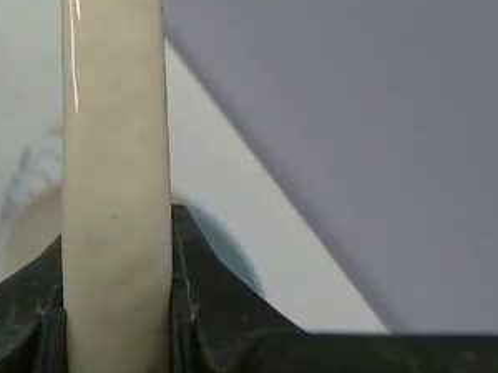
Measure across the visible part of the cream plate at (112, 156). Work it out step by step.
Physical size ≈ 1.5 cm
Opposite edges: (64, 143), (168, 142)
Size in the image = √((168 - 64)² + (143 - 142)²) = 104 px
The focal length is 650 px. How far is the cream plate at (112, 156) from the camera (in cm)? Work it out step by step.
Distance = focal length × physical size / size in the image = 650 × 1.5 / 104 = 9.4 cm
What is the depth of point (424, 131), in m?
0.553
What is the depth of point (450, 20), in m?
0.488
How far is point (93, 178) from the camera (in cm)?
9.1
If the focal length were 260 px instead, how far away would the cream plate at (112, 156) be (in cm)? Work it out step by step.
Distance = focal length × physical size / size in the image = 260 × 1.5 / 104 = 3.8 cm
